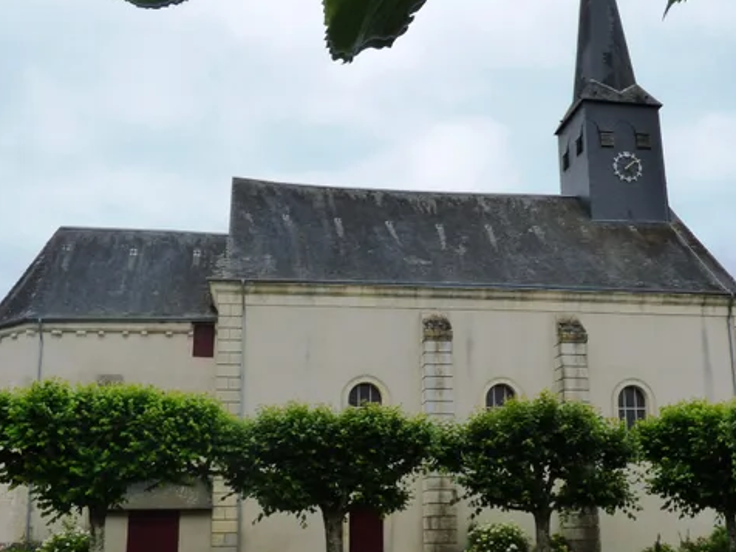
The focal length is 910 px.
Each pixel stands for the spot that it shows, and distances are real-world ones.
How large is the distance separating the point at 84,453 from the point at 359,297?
8519 mm

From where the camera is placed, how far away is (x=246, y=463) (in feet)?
73.1

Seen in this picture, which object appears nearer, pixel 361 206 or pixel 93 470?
pixel 93 470

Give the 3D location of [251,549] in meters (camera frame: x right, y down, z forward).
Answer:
(-3.06, 7.19, 23.81)

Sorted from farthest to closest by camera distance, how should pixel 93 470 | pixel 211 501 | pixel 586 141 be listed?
pixel 586 141, pixel 211 501, pixel 93 470

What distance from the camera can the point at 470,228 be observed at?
93.1ft

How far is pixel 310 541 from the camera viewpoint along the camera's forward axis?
24.0 metres

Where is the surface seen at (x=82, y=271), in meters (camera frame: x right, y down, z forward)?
(-8.84, -0.14, 28.33)

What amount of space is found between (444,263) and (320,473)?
795cm

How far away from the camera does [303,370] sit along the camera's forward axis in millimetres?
25085

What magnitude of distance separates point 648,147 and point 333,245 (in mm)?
11203

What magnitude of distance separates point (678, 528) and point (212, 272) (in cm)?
1586

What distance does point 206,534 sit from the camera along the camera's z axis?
82.0 ft

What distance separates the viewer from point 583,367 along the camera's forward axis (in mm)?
25430

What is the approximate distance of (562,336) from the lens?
25.4 metres

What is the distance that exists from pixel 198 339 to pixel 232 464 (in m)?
5.81

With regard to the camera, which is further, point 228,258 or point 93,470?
point 228,258

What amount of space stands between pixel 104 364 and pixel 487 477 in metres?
11.7

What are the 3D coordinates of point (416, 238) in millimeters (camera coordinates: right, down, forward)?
(1496, -1134, 27738)

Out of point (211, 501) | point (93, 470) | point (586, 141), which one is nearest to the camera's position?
point (93, 470)

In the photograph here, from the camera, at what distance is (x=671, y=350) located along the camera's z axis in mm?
26239

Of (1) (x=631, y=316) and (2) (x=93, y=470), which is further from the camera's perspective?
(1) (x=631, y=316)

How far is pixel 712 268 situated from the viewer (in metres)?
28.0
